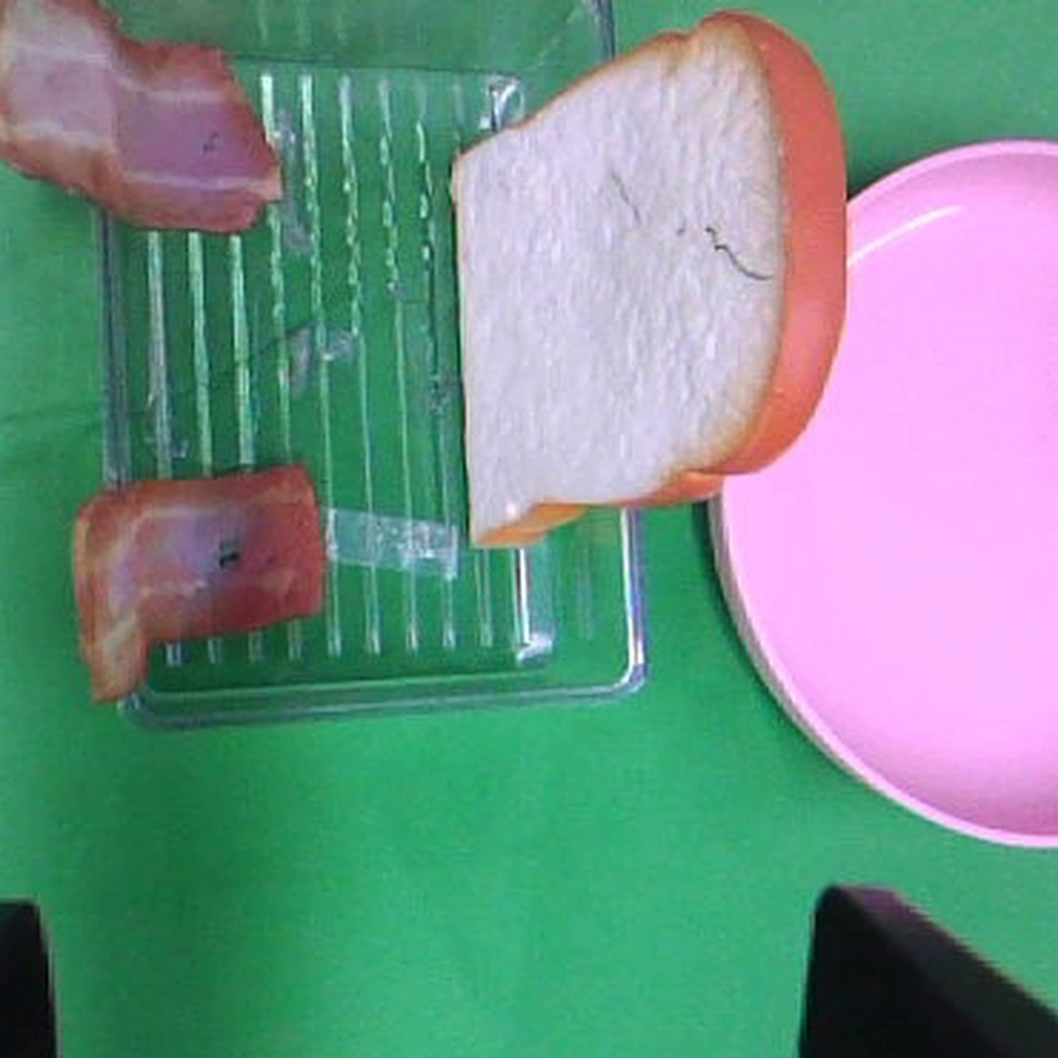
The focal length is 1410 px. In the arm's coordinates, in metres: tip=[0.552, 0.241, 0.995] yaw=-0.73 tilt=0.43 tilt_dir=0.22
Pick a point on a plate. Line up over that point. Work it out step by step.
Plate: pixel (1030, 573)
Where the gripper would land: (147, 727)
Gap right in the picture ~ 0.272 m
Gap up in the picture ~ 0.047 m
Picture right, in the arm's axes = (cos(yaw), sin(yaw)) = (cos(-0.73), sin(-0.73)) = (0.745, -0.667)
Picture up, in the arm's axes = (-sin(yaw), cos(yaw)) = (0.667, 0.745)
Move = gap right * picture right + gap up * picture up = 0.272 * (0.745, -0.667) + 0.047 * (0.667, 0.745) = (0.234, -0.146) m
Target = tip + move = (0.552, 0.241) + (0.234, -0.146) = (0.786, 0.095) m
Distance to move = sqrt(0.234**2 + (-0.146)**2) = 0.276 m
Lined up before moving (within 0.02 m)? 0.276 >= 0.02, so no
